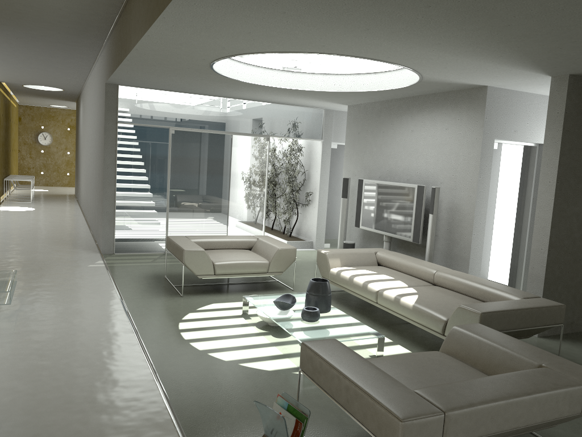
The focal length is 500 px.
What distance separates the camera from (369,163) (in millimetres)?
8143

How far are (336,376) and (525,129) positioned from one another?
4.88 metres

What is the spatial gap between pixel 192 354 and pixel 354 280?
213cm

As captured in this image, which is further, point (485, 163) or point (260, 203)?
point (260, 203)

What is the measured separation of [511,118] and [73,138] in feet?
64.2

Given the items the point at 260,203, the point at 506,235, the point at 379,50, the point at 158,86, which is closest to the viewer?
the point at 379,50

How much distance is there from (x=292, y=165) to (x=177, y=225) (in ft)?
8.79

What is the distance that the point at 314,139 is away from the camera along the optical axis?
31.0 feet

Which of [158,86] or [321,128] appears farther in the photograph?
[321,128]

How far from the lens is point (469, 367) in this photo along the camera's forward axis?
3251 mm

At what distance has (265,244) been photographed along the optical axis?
678 cm

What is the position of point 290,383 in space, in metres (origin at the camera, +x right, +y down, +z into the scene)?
(-0.01, 1.25, 3.82)

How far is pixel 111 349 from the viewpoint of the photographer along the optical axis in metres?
4.25

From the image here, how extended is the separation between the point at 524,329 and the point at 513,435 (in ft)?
5.46

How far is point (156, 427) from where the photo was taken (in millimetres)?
3094

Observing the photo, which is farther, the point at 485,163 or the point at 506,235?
the point at 506,235

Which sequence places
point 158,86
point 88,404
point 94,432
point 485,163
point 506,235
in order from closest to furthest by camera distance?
1. point 94,432
2. point 88,404
3. point 485,163
4. point 506,235
5. point 158,86

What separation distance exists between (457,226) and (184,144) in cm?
461

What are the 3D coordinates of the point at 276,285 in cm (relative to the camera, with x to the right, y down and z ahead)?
(-20, 91, 678)

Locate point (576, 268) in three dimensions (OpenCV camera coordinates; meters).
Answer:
(3.08, 0.54, 5.43)

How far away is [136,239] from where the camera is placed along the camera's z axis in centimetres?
834

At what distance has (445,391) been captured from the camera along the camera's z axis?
98.5 inches

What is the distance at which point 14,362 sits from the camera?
153 inches
